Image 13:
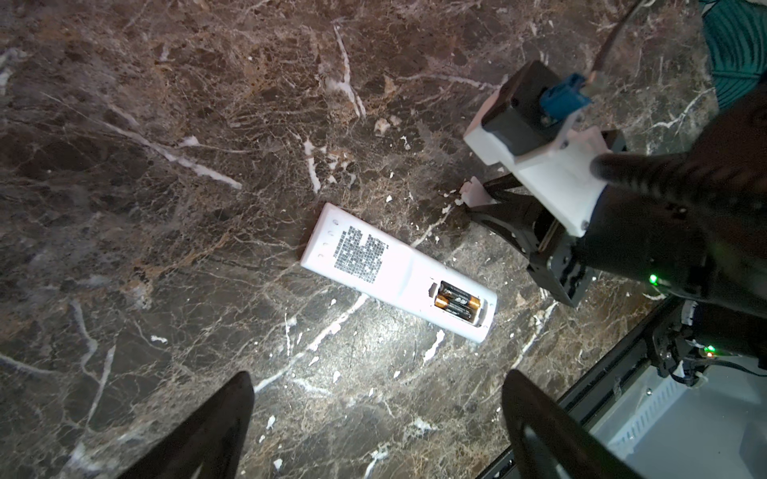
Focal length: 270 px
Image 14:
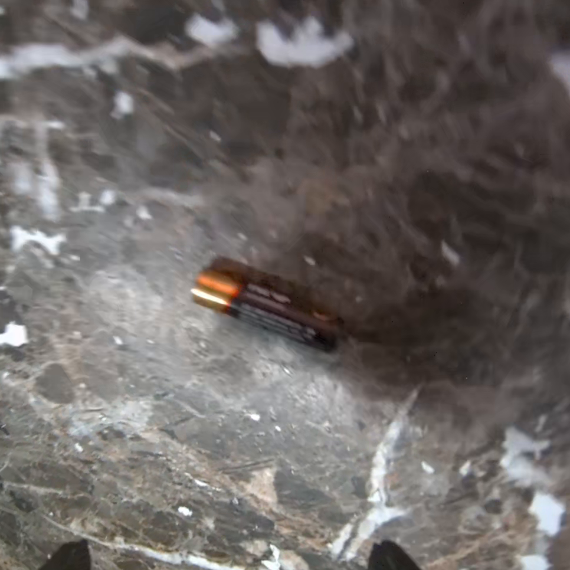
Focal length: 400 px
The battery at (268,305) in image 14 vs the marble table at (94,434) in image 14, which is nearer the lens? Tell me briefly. The battery, by the look of it.
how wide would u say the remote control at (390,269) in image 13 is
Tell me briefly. 47 millimetres
